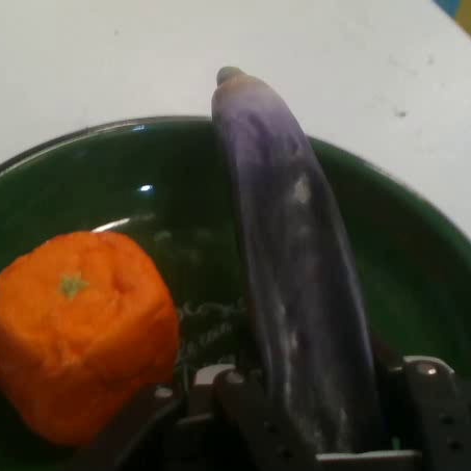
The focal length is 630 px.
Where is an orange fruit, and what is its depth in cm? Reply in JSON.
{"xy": [80, 333], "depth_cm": 18.5}
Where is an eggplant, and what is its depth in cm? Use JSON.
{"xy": [293, 292], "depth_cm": 16.3}
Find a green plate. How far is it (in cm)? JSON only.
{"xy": [439, 239], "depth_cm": 25.0}
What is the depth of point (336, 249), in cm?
16.7
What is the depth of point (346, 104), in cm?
34.7
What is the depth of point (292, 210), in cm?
17.0
